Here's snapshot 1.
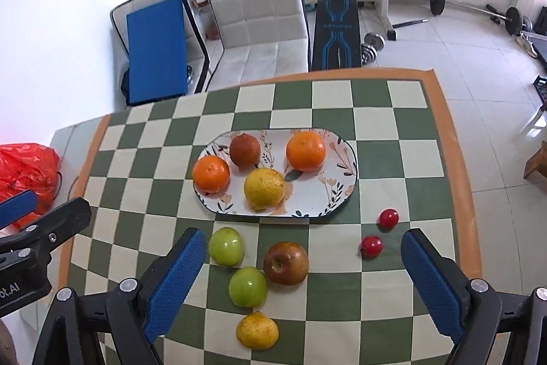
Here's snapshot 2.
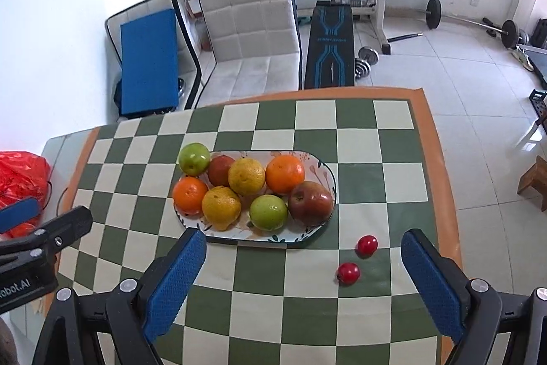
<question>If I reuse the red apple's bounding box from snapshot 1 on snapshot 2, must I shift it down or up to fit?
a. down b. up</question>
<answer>b</answer>
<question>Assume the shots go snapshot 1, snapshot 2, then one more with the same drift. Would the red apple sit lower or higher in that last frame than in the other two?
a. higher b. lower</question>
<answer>a</answer>
